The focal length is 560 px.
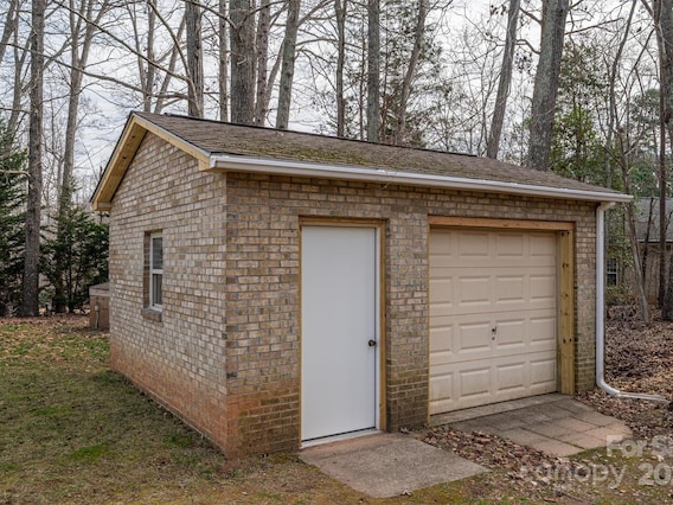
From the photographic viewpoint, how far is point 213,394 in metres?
5.61

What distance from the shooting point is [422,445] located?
229 inches

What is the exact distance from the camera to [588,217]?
803 cm

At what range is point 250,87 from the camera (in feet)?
44.3

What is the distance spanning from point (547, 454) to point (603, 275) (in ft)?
11.4

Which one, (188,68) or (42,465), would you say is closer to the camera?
(42,465)

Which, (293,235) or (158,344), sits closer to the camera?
(293,235)

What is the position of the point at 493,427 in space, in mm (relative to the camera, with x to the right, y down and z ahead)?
(1815, 2019, 6475)

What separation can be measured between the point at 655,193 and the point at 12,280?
91.1ft

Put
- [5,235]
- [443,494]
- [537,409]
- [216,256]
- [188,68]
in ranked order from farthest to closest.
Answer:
[5,235] → [188,68] → [537,409] → [216,256] → [443,494]

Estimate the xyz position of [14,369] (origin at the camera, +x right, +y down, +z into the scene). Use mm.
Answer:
(-5581, 2026, 9922)

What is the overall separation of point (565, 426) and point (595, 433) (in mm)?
347

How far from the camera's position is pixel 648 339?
12836 mm

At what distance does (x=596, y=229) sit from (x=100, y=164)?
86.8 ft

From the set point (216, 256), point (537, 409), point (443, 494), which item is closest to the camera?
point (443, 494)

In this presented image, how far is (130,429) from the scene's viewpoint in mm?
6447

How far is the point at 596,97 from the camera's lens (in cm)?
1611

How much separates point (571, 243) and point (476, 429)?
315 centimetres

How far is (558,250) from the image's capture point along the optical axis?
798 centimetres

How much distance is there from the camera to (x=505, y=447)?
578 centimetres

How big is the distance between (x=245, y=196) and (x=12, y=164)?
54.3ft

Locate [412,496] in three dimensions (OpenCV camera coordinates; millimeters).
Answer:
(625, 1989, 4592)

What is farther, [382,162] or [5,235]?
[5,235]
